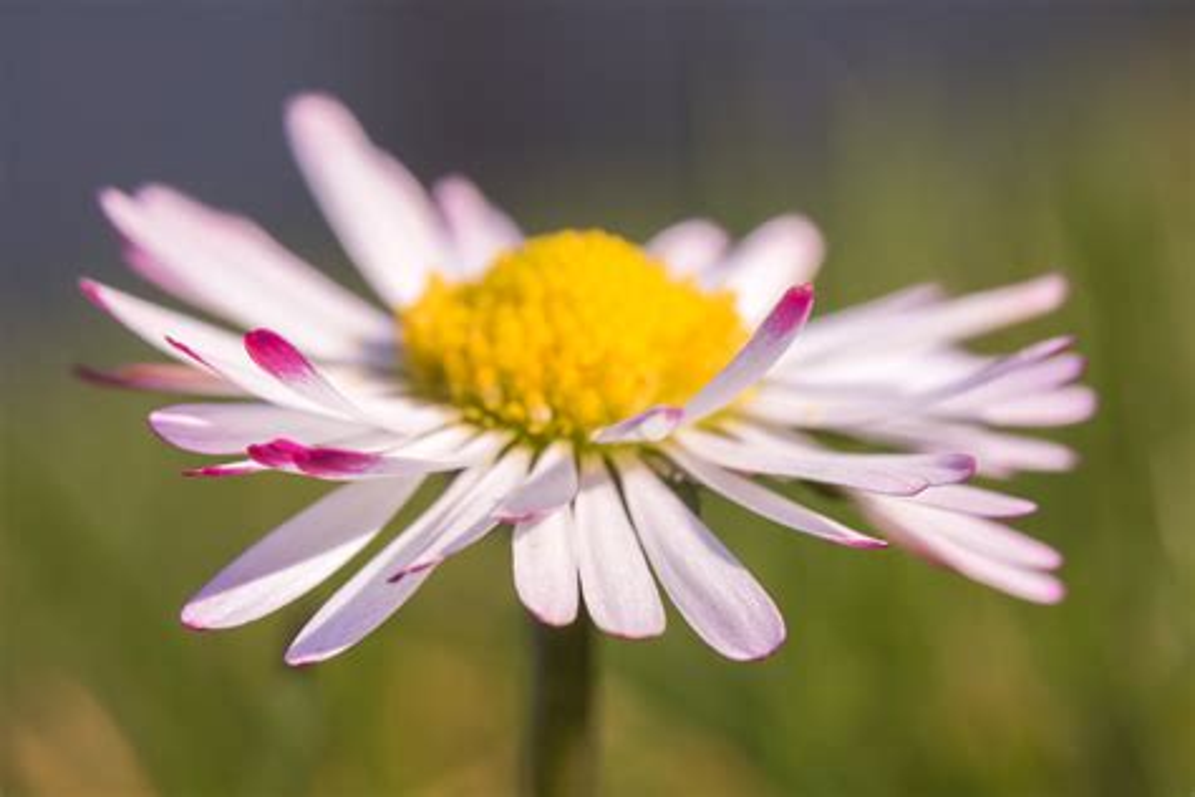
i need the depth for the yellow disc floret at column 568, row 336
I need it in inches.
Approximately 2.4 inches.
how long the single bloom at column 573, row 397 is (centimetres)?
Approximately 2.4 centimetres.
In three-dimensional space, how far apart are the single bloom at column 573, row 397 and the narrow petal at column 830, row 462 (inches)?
Approximately 0.3 inches.
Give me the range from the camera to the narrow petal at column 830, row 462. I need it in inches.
Approximately 2.1 inches.
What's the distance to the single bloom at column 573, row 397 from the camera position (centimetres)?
Approximately 5.9 centimetres.
